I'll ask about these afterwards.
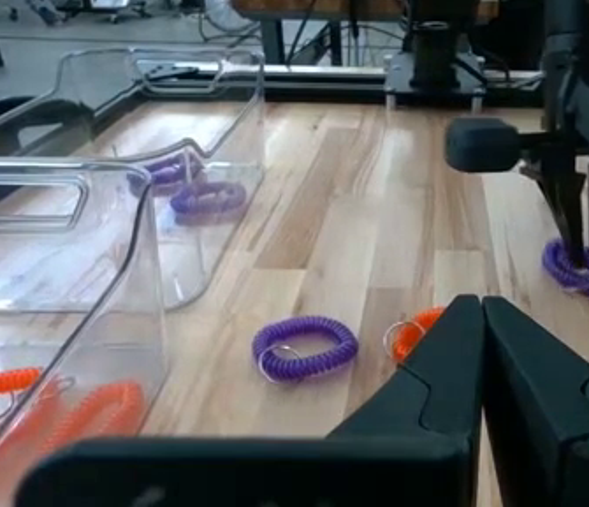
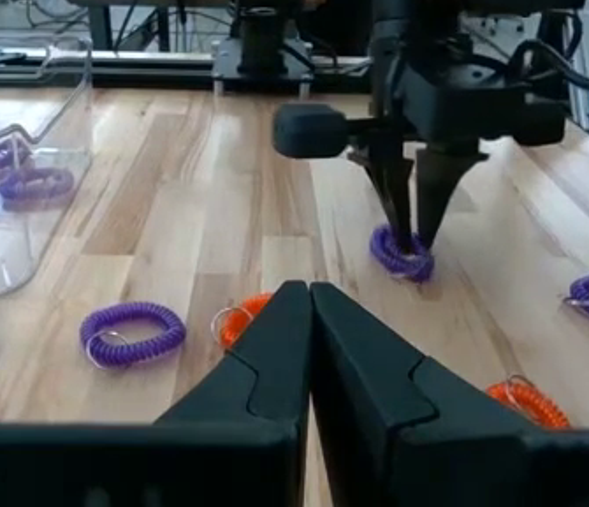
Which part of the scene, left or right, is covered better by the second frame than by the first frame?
Right.
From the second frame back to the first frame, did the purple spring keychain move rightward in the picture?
Yes.
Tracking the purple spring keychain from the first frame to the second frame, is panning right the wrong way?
Yes.
